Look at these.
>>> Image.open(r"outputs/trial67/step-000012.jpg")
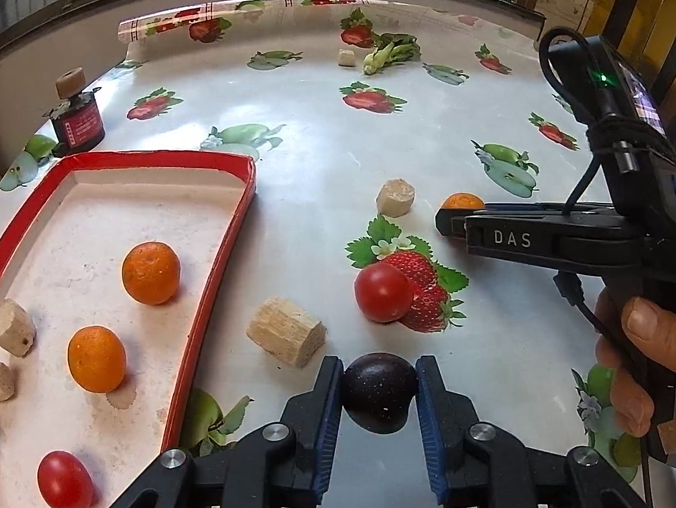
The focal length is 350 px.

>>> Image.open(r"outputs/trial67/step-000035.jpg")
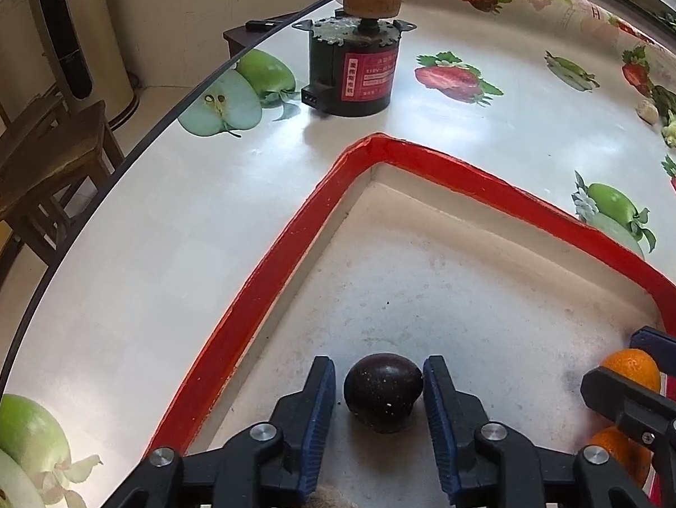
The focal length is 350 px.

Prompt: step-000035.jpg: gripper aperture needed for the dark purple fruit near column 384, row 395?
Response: about 2.5 cm

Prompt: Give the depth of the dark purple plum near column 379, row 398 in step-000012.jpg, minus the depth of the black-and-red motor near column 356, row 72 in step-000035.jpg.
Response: -7.3 cm

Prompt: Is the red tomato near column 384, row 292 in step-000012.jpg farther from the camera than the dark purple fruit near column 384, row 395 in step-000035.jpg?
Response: yes

